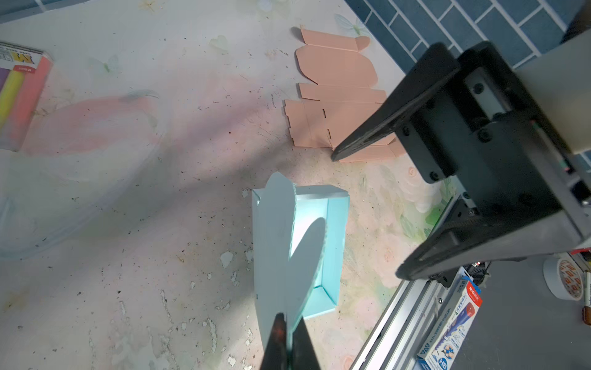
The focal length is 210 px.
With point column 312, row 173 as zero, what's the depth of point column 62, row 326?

-15.3 cm

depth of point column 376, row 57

54.4 cm

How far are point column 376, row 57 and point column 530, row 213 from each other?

56.7 cm

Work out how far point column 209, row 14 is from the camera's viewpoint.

42.0 cm

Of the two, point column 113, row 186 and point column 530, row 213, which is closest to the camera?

point column 530, row 213

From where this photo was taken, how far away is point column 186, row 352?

27.2 cm

